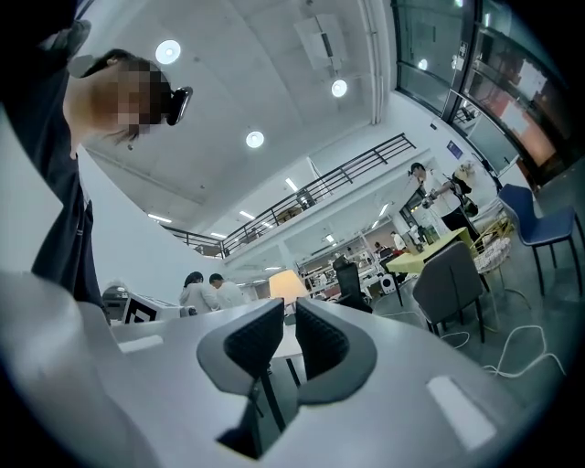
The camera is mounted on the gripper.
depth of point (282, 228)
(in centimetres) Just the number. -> 402.8
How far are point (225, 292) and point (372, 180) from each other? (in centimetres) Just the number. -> 409.9
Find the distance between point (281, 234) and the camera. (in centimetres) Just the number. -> 407.9
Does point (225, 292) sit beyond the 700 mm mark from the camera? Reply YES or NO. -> YES
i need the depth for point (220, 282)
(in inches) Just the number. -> 69.4
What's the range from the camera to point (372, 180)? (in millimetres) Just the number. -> 3278
